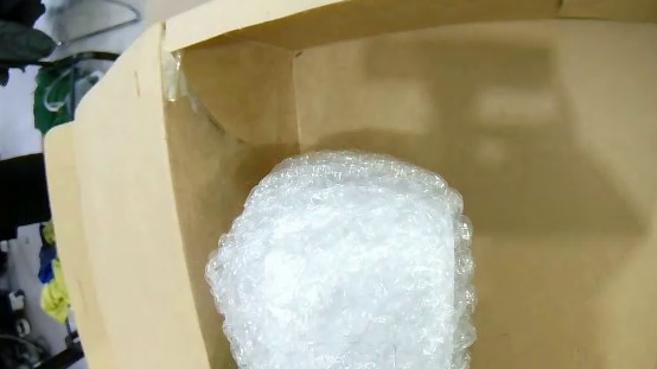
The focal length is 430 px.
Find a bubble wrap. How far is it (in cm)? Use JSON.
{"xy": [340, 271], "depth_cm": 9.8}
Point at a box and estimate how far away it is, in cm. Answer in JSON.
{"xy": [565, 83], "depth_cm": 16.1}
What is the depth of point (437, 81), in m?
0.174
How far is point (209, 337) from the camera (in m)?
0.129
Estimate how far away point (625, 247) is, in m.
0.170
